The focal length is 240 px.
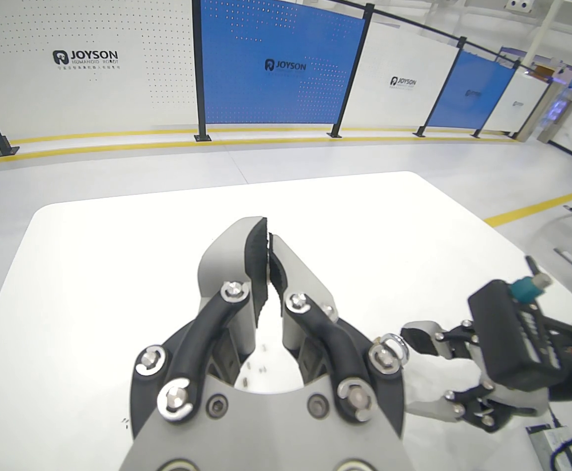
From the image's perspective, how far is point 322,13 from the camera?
184.4 centimetres

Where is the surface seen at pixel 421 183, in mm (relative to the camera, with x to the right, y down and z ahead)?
(417, -161, 735)

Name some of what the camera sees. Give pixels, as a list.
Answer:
- chrome shackle [394,344]

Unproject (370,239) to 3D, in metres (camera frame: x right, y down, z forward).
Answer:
(0.176, 0.008, 0.500)

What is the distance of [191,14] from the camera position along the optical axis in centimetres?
152.5

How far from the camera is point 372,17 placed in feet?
6.640

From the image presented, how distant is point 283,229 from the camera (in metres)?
0.475

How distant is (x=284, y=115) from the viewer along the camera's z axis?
7.534 feet

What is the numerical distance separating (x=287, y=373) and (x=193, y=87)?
218.2 centimetres

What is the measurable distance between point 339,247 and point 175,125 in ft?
6.803

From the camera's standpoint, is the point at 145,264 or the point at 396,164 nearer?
the point at 145,264

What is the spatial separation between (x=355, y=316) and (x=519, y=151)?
4.803 m

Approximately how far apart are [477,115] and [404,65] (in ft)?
6.040

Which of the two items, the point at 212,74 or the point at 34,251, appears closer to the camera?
the point at 34,251

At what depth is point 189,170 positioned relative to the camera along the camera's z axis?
1693 millimetres

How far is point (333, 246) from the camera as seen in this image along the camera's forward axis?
0.463 meters

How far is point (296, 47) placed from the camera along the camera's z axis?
194.0 cm

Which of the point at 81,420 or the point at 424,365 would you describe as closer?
the point at 81,420
